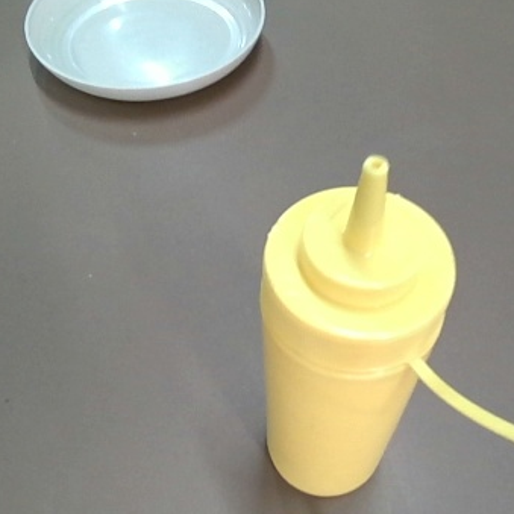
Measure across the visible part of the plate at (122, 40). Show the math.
True size ≈ 18.9 cm
Opposite edges: (28, 40), (255, 40)
Apparent size = 255 − 28 = 227 px
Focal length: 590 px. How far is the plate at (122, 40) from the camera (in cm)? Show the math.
Depth = focal length × true size ÷ apparent size = 590 × 18.9 ÷ 227 = 49.1 cm
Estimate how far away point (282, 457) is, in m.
0.286
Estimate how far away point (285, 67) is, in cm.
48.7
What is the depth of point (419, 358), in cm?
18.3
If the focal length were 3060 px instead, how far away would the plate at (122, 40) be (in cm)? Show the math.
Depth = focal length × true size ÷ apparent size = 3060 × 18.9 ÷ 227 = 254.8 cm
